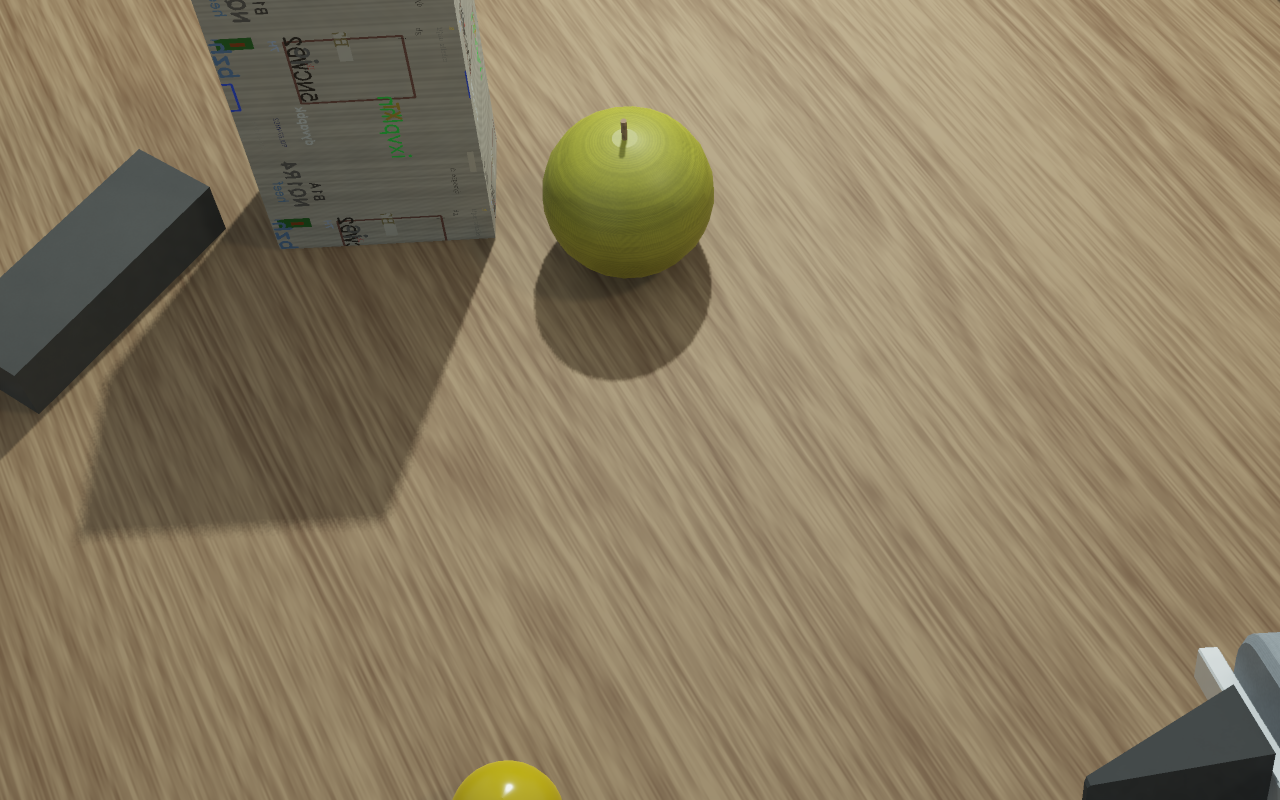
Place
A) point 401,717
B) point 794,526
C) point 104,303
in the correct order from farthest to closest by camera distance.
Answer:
point 104,303
point 794,526
point 401,717

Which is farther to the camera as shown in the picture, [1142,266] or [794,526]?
[1142,266]

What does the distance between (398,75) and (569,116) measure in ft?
0.457

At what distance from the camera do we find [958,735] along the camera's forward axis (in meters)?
0.577

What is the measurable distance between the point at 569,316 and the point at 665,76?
147mm

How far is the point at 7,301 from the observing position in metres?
0.666

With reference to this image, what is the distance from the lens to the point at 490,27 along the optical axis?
30.91 inches

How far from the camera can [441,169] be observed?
26.46 inches

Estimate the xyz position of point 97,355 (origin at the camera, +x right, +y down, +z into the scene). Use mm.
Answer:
(-232, -19, 684)

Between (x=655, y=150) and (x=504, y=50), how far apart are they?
0.161 meters

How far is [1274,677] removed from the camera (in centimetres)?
41.0

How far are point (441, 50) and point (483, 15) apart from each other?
183 millimetres

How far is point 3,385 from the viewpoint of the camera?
2.190 ft

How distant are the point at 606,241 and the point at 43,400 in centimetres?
24.4

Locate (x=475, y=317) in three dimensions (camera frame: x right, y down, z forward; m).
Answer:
(-0.071, -0.035, 0.688)

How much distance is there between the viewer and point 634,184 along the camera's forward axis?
64.4 centimetres

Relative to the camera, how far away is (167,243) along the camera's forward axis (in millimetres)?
690

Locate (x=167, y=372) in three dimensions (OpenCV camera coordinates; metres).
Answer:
(-0.200, -0.012, 0.678)

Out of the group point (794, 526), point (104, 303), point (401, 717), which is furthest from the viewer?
point (104, 303)

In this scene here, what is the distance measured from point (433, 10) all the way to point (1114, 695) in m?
0.357

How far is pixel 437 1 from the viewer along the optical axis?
0.595m

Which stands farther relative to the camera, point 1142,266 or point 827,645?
point 1142,266
